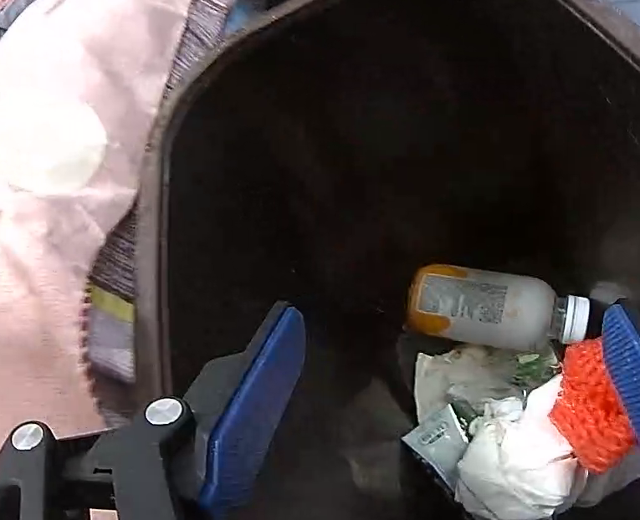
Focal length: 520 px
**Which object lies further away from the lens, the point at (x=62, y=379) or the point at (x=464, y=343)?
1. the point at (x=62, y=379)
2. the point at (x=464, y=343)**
2.

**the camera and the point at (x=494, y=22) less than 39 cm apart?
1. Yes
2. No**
1.

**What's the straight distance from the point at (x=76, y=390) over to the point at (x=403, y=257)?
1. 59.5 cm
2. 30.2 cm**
2.

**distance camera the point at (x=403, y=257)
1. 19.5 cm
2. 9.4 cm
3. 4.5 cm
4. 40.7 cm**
4.

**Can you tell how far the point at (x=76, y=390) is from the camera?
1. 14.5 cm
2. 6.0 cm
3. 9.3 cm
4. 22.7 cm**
1.

